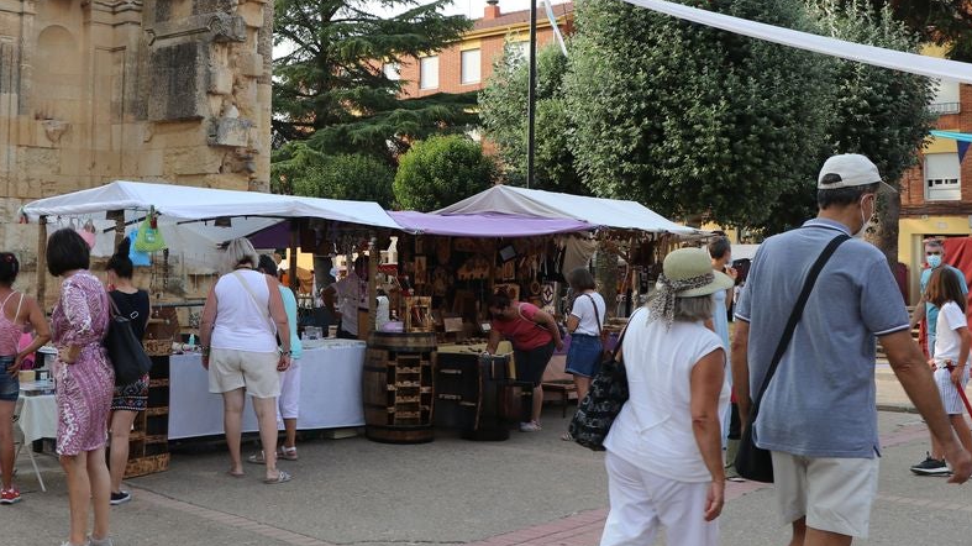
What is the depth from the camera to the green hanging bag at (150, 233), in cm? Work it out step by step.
Edge pixels: (151, 212), (151, 254)
Actual span across the line of sight ~ 34.3 cm
Span in pixels = 254 - 212 = 42 px
Focal length ~ 1200 px
Distance from the camera = focal length * actual span / span in pixels = 1200 * 34.3 / 42 = 980.0 cm
